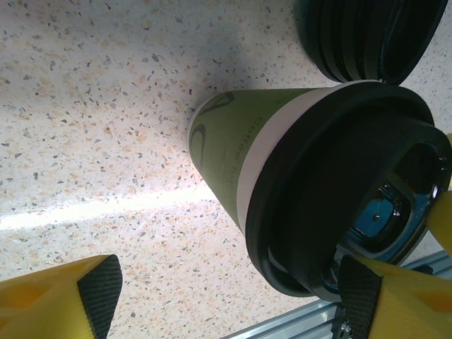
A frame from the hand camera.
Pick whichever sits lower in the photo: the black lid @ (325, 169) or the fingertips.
the fingertips
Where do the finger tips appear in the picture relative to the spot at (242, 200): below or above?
below
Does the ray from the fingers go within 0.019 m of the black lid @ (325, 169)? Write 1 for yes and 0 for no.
0
